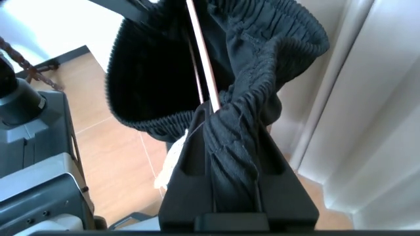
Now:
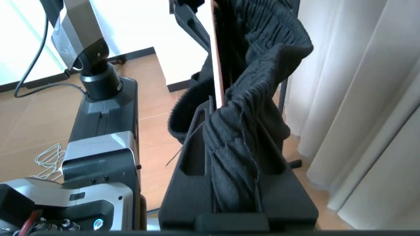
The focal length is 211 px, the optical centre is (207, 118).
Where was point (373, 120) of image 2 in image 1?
[312, 84]
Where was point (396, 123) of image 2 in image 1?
[330, 84]
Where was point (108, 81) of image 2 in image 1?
[25, 100]
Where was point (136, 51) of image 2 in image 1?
[68, 52]
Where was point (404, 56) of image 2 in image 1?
[327, 22]
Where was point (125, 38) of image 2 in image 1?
[51, 39]
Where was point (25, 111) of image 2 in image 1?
out of view
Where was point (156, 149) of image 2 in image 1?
[115, 155]
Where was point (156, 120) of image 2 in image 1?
[108, 124]
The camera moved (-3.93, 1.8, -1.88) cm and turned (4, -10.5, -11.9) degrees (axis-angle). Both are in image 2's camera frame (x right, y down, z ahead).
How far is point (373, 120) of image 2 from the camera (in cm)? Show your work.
Same point in image 1: (312, 84)
Lens distortion: too large to triangulate
Depth by eye ≈ 82.4 cm
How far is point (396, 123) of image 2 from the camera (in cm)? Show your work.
Same point in image 1: (330, 84)
Lens distortion: too large to triangulate
Depth by eye ≈ 64.6 cm
